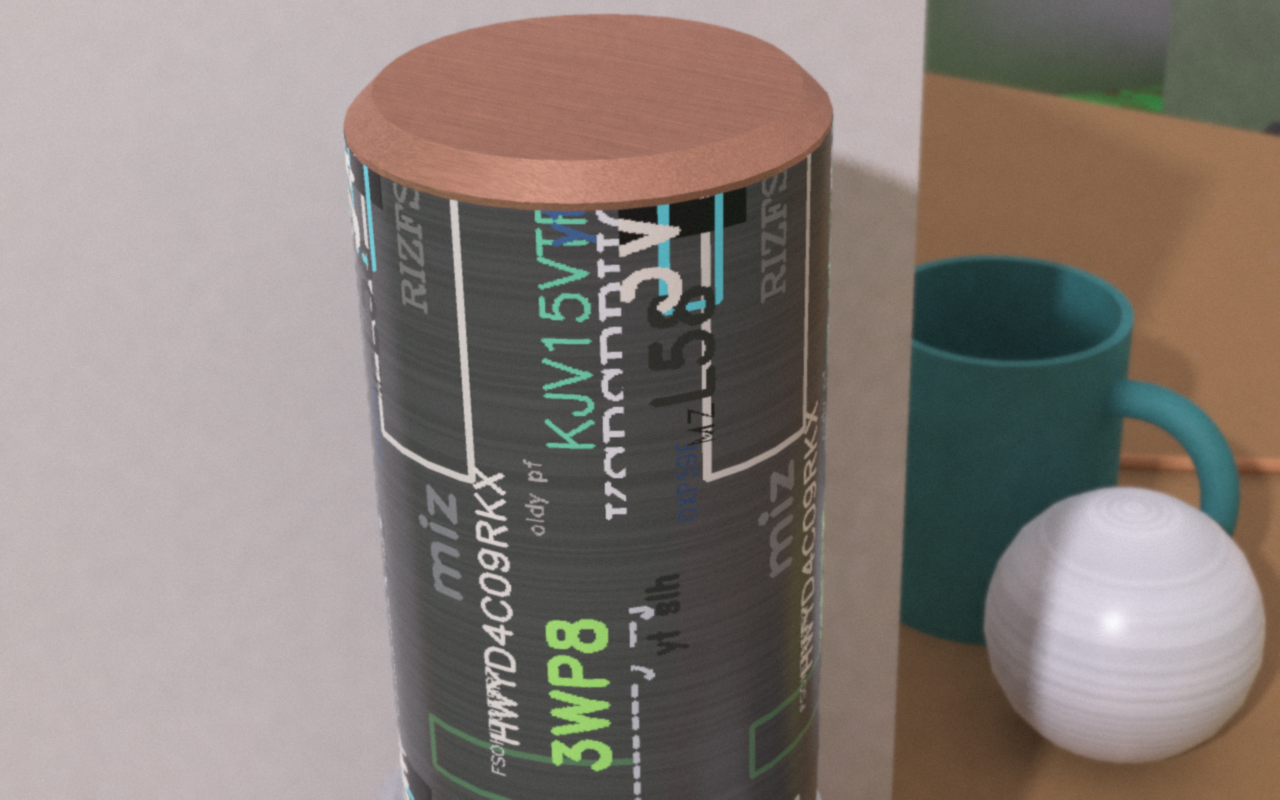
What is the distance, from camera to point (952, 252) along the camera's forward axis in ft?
2.623

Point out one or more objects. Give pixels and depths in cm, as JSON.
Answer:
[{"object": "can", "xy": [598, 406], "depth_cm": 27.4}]

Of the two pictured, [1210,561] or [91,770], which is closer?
[91,770]

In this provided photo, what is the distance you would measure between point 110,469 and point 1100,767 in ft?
0.903

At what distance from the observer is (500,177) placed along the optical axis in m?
0.263

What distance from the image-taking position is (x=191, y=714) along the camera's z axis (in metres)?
0.384

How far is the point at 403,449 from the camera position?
0.291 meters

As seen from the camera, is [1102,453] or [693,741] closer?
[693,741]

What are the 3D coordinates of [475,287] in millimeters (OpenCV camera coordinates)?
(-21, -14, 269)

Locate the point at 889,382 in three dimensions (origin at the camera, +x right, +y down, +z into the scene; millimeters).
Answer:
(51, -4, 440)

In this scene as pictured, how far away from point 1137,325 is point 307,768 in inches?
16.69

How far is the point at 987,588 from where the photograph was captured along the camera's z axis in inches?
22.22

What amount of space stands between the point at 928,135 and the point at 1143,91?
2.900 meters

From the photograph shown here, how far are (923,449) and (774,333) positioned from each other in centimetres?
28.0

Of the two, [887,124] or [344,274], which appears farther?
[887,124]

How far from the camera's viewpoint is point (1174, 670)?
1.606 ft

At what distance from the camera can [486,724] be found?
30.3 centimetres

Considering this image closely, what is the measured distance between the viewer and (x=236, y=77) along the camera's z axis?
339 millimetres
